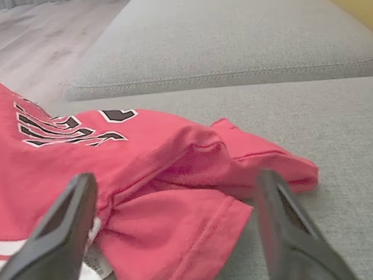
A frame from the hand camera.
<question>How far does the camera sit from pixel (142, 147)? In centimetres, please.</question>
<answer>23.6 centimetres.</answer>
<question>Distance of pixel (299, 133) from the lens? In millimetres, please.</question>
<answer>322 millimetres.</answer>
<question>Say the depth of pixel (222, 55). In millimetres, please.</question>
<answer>625 millimetres.</answer>
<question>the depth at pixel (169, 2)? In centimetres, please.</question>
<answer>95.3 centimetres.</answer>
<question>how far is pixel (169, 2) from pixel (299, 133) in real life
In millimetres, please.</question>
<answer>723 millimetres.</answer>
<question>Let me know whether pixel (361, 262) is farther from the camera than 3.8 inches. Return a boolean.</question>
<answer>True</answer>
